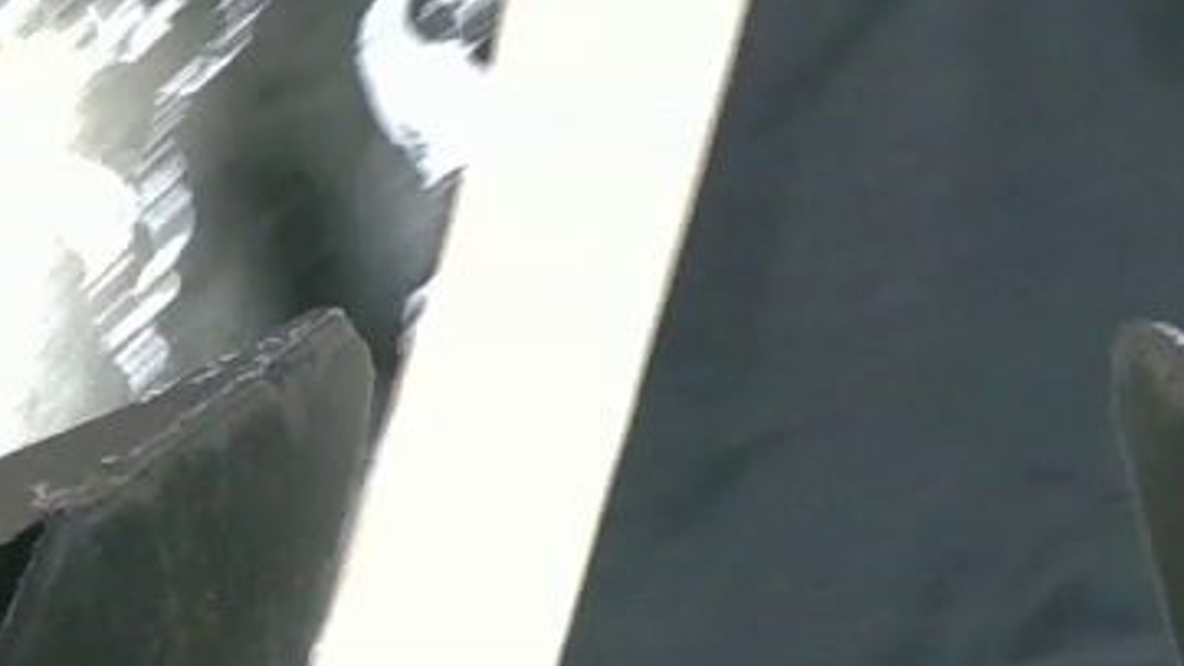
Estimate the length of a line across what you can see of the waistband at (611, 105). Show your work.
Physical span: about 3.9 cm
Edge pixels: (494, 73), (712, 133)
Span in the image = sqrt((712 - 494)^2 + (133 - 73)^2) = 226 px
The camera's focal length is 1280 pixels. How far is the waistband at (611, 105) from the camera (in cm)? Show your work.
Distance from the camera = focal length * physical span / span in the image = 1280 * 3.9 / 226 = 22.1 cm
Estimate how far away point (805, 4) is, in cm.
23.0
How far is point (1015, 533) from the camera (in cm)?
25.3
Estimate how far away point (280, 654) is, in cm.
12.1
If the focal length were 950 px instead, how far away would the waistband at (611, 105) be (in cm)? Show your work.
Distance from the camera = focal length * physical span / span in the image = 950 * 3.9 / 226 = 16.4 cm
